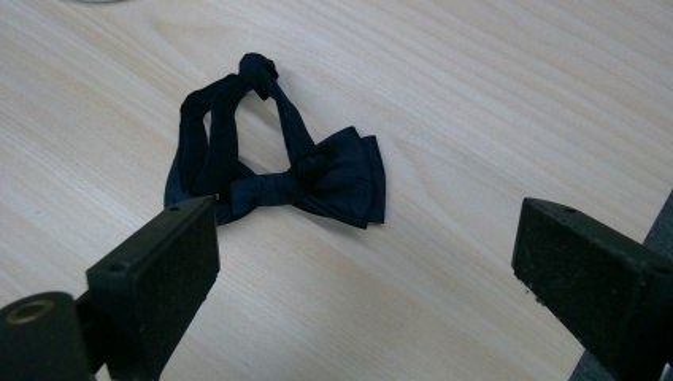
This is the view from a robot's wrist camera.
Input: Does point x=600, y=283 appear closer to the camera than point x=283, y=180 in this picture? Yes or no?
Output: Yes
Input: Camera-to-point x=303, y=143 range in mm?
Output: Roughly 177 mm.
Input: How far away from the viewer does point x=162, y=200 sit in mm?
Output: I'd estimate 190 mm.
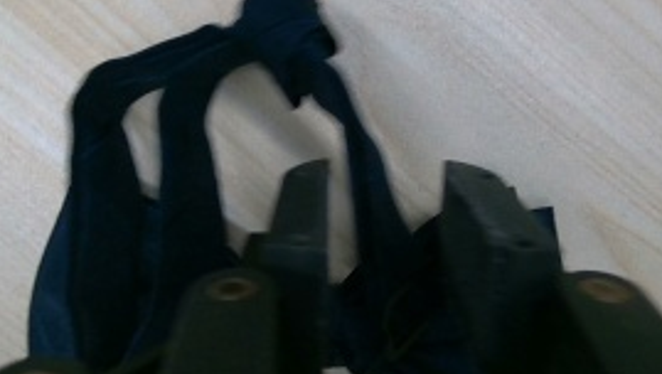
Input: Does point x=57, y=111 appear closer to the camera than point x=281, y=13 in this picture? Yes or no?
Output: No
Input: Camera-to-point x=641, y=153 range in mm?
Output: Roughly 129 mm.
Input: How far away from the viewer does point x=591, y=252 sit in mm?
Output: I'd estimate 129 mm.
